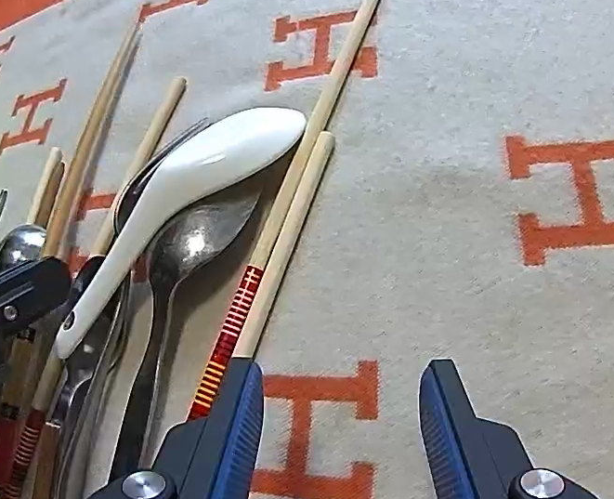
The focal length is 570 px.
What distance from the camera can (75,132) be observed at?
264 millimetres

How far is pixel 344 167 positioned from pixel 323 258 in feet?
0.11

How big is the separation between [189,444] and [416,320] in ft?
0.28

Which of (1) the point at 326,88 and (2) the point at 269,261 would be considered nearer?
(2) the point at 269,261

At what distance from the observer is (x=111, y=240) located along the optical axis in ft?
0.72

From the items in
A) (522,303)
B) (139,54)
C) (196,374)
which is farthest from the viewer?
(139,54)

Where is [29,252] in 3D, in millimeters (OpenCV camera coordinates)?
(-120, 2, 225)

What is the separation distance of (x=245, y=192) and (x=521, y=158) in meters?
0.09

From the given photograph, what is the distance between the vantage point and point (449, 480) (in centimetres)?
8.9

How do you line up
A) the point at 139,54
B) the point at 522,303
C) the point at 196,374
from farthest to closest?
the point at 139,54, the point at 196,374, the point at 522,303

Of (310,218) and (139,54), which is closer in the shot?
(310,218)

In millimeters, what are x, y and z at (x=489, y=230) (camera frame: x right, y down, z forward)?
(54, -5, 162)

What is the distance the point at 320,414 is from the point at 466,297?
0.05 meters

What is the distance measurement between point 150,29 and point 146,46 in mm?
15

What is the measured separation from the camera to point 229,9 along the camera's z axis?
0.26 meters

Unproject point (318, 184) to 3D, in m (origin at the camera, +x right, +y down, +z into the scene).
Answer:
(0.004, -0.022, 0.192)

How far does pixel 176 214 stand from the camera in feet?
0.61

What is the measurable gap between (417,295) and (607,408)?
0.06m

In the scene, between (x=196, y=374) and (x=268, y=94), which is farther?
(x=268, y=94)

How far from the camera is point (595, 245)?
14.7 centimetres

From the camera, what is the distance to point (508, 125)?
174mm

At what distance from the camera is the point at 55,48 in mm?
314

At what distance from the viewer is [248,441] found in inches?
4.28
